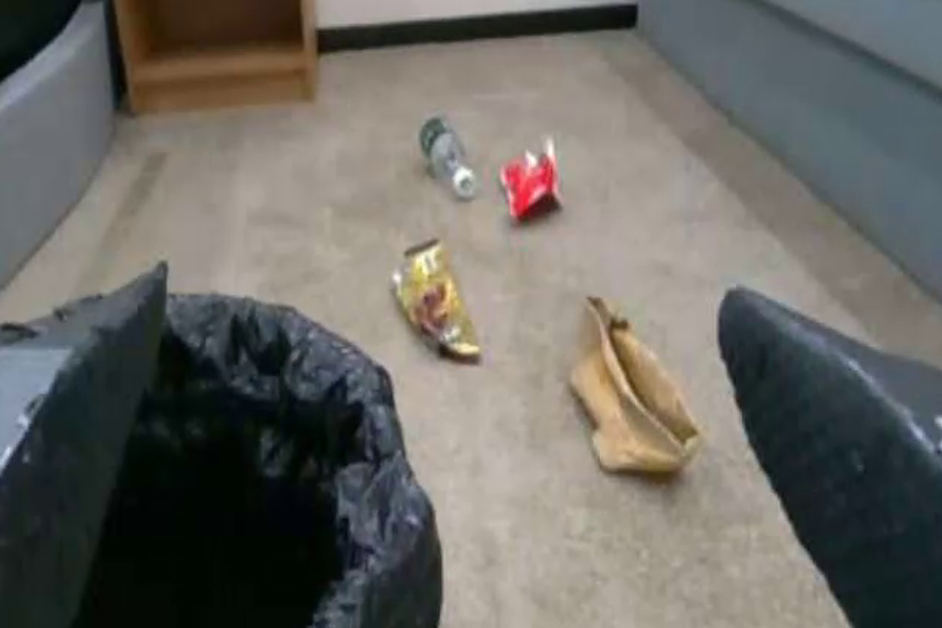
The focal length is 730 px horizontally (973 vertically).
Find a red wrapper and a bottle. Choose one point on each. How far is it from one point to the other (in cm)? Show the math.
Red wrapper: at (532, 175), depth ≈ 110.2 cm
Bottle: at (443, 150), depth ≈ 121.5 cm
Offset in the image plane ≈ 13.5 cm
Depth offset = 121.5 - 110.2 = 11.3 cm
Total distance = sqrt(offset in the image plane^2 + depth offset^2) = sqrt(13.5^2 + 11.3^2) = 17.6 cm
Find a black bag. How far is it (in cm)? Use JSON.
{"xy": [255, 624], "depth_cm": 41.7}
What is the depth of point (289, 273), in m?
1.03
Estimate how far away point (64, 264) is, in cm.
107.4
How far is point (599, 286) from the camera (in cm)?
95.6
